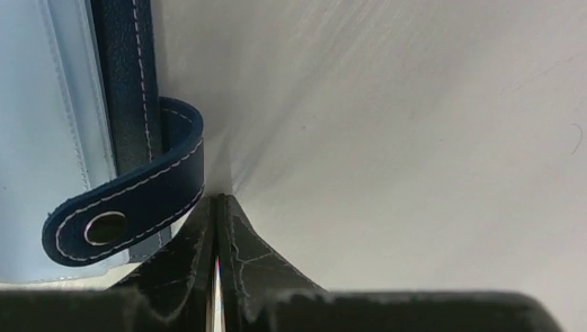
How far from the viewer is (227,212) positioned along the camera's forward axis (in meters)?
0.12

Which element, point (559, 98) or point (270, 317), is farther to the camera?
point (559, 98)

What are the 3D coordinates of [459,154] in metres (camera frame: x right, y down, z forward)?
(0.052, -0.004, 0.167)

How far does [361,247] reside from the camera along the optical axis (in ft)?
0.62

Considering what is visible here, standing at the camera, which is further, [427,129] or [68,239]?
[427,129]

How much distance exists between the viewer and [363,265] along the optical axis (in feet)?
0.65

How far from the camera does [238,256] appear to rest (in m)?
0.10

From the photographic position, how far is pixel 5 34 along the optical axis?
9.0cm

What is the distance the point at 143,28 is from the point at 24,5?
2.4cm

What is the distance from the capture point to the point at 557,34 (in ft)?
0.47

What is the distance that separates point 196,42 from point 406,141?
0.07 meters

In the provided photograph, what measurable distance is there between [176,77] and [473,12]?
0.254 ft

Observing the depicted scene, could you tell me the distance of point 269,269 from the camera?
8.9 centimetres

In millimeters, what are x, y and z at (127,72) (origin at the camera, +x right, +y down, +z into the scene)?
(-38, -21, 106)

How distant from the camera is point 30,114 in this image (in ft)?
0.34

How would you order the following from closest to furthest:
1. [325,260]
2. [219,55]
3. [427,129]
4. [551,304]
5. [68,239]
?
[68,239]
[219,55]
[427,129]
[325,260]
[551,304]

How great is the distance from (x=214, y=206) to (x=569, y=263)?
0.588 ft

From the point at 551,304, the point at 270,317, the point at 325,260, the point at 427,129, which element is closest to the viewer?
the point at 270,317

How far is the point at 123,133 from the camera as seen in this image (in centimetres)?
11.5

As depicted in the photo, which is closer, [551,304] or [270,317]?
[270,317]

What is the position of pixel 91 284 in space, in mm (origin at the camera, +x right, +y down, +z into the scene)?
(-67, 39, 154)

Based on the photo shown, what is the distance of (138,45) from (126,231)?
0.04m

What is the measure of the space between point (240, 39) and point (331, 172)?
57 mm
